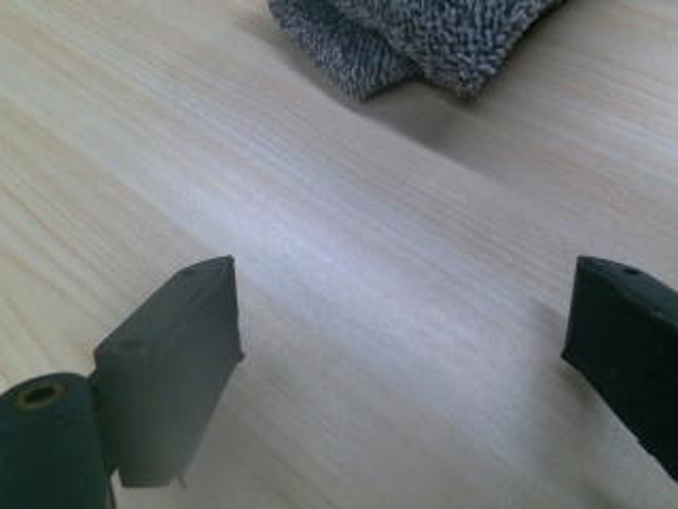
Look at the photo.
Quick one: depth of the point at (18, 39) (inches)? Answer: 7.1 inches
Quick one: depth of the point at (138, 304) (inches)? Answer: 4.9 inches
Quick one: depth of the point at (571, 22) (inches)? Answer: 6.0 inches
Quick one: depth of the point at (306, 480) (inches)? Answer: 3.9 inches
